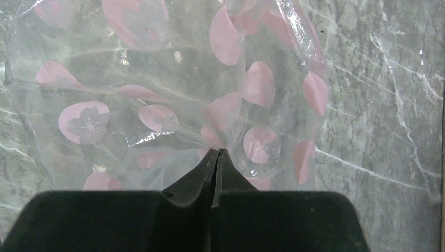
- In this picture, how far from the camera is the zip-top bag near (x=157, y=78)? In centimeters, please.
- Roughly 17 cm.
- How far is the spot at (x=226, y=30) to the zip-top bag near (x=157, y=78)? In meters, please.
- Roughly 0.06 m.
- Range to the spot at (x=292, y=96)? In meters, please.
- Roughly 0.20 m.
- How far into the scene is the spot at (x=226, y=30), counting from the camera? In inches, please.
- Roughly 7 in.
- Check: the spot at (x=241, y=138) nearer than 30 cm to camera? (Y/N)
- Y.
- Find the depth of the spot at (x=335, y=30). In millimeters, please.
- Roughly 192 mm.
